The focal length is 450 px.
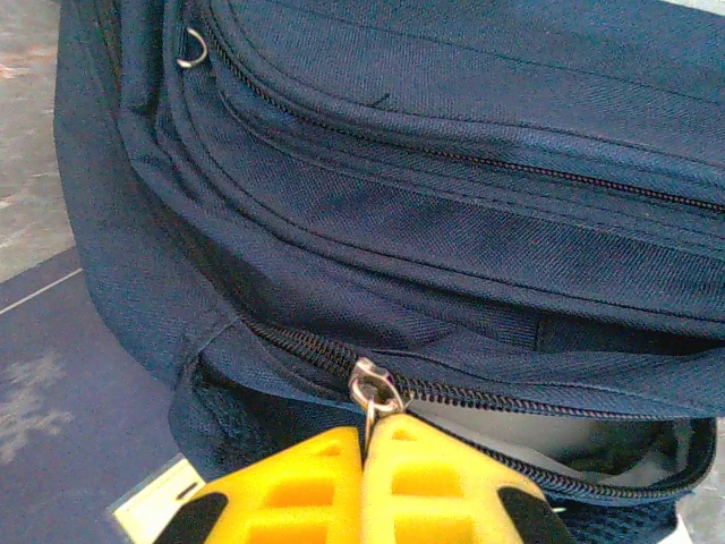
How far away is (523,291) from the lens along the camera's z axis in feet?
0.445

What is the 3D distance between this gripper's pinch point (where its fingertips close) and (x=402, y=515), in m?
0.036

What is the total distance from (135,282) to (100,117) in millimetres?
68

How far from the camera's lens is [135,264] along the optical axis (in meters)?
0.134

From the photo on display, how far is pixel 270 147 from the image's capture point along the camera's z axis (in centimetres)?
14.8

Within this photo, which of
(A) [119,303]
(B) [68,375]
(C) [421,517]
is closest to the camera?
(C) [421,517]

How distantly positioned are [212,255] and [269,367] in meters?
0.048

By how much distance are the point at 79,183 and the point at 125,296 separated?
47 millimetres

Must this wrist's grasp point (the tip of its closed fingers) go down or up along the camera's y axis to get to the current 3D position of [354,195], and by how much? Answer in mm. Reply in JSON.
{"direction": "up", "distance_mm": 60}

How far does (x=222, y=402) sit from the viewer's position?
12.7cm

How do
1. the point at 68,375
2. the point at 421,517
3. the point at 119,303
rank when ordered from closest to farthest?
1. the point at 421,517
2. the point at 119,303
3. the point at 68,375

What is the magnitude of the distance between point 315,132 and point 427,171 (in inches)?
1.54

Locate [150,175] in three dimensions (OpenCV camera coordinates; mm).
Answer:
(-68, -32, 145)

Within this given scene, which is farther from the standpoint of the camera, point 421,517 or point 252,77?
point 252,77

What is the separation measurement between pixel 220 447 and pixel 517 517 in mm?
95

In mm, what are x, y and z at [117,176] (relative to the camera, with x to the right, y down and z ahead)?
(-81, -33, 149)

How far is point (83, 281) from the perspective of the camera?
0.521 feet

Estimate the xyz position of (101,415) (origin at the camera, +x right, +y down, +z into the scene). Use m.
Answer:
(-0.089, 0.050, 0.154)

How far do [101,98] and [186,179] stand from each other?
0.048m

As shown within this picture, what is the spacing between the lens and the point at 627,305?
0.137 m

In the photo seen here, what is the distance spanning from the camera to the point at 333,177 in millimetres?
145

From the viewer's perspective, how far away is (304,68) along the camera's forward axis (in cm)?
14.9

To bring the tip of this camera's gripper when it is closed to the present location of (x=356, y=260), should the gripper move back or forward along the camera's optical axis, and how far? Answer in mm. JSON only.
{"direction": "forward", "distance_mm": 47}

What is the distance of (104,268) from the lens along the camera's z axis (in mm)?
135

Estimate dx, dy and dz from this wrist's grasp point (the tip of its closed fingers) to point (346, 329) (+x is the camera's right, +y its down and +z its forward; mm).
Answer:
(-4, -18, 41)

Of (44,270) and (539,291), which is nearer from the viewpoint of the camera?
(539,291)

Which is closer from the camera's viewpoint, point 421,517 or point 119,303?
point 421,517
